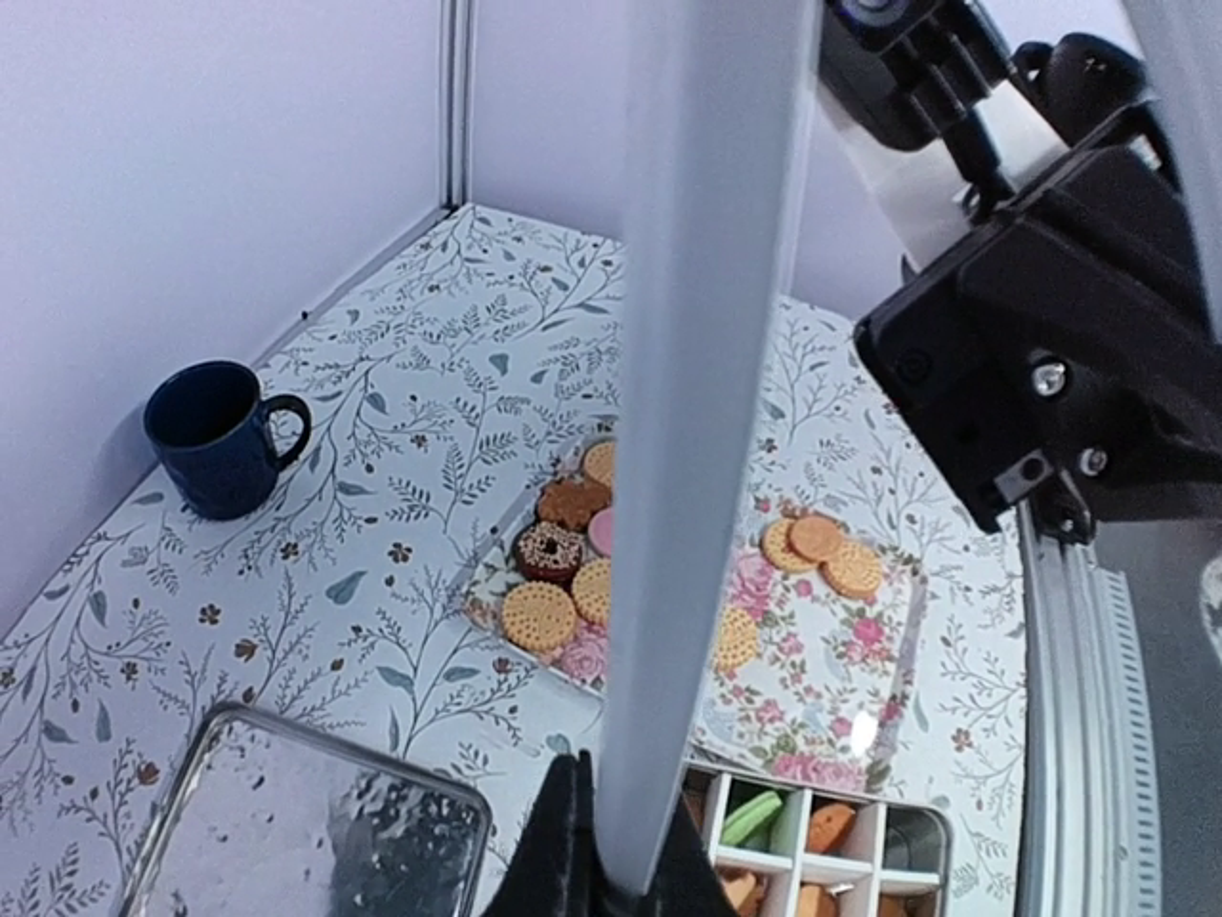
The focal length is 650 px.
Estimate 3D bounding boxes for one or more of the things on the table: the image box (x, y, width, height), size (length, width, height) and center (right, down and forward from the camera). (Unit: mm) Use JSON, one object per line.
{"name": "dark blue mug", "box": [143, 361, 168, 159], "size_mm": [115, 92, 90], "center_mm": [-275, -10, 418]}

